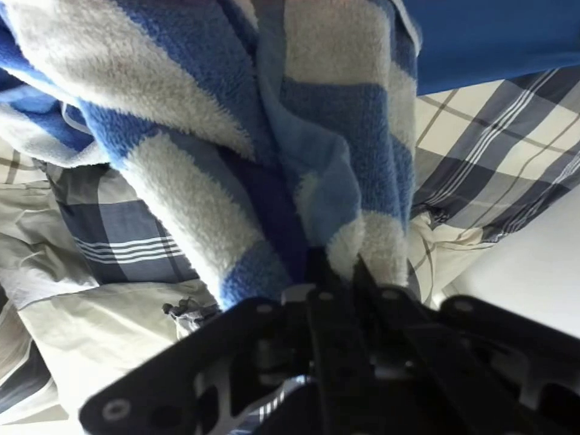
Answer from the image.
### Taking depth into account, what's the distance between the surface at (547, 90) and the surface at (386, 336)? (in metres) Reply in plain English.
Roughly 0.798 m in a straight line.

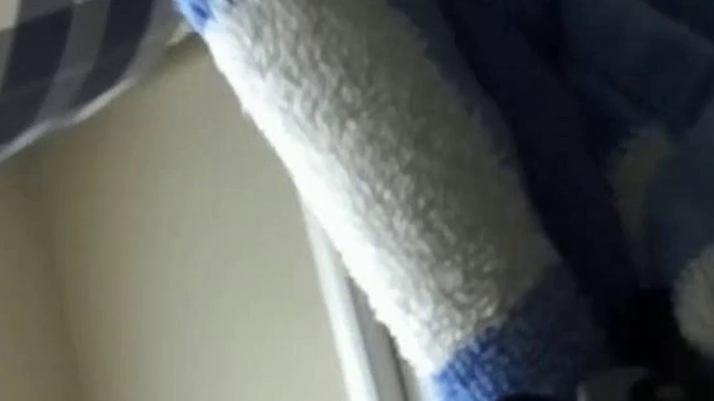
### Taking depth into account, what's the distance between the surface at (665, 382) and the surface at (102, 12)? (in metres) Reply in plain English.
Roughly 0.775 m in a straight line.

